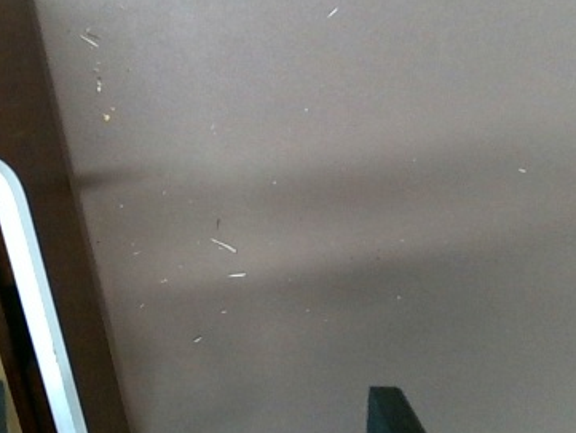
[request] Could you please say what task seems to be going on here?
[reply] Unclear; possibly cleaning up scattered debris
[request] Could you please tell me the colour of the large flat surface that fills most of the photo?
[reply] Greyish brown
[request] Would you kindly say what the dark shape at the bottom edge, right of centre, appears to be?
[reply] Probably part of the gripper
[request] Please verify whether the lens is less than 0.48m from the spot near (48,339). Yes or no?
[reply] Yes.
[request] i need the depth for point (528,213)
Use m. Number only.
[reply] 0.394
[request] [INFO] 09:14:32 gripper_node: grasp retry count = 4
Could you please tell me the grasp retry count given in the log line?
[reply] The grasp retry count is 4.
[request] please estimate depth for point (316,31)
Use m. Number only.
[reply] 0.355
